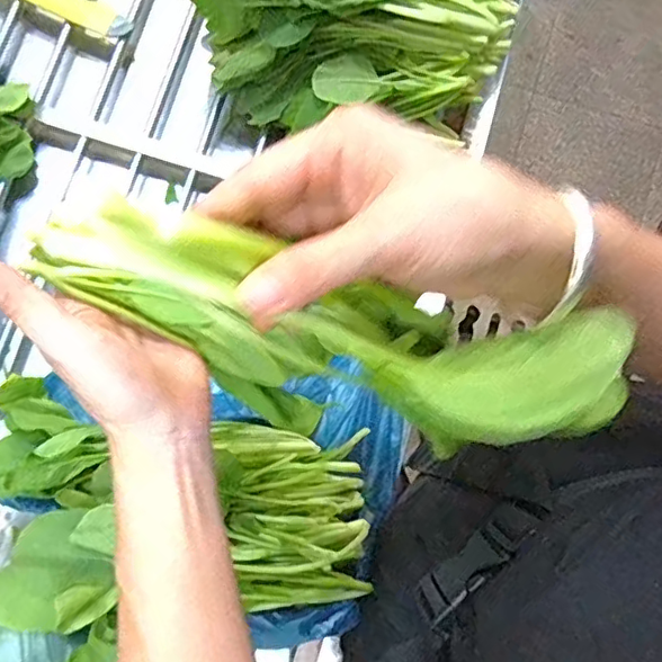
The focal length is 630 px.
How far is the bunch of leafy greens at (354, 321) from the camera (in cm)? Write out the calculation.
Endpoints: (22, 267), (623, 405)
True span ~ 22.7 cm
Span in pixels = sqrt((623 - 22)**2 + (405 - 267)**2) = 617 px
Depth = focal length * true span / span in pixels = 630 * 22.7 / 617 = 23.2 cm
